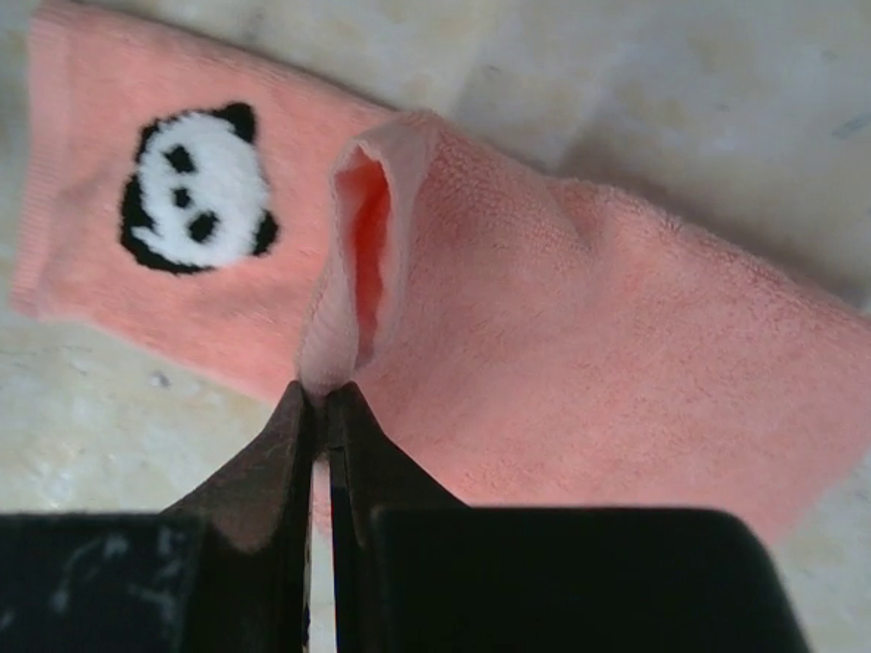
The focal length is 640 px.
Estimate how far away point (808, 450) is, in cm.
20.1
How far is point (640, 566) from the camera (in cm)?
3.2
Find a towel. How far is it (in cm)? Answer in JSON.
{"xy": [187, 137], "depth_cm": 21.6}
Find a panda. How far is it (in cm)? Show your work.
Location: (196, 215)
Endpoints: (174, 114), (206, 270)
Span in pixels = √((206 - 174)² + (270 - 114)²) = 159 px
Real span ≈ 5.5 cm
Depth = focal length × real span / span in pixels = 640 × 5.5 / 159 = 22.1 cm
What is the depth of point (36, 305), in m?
0.262
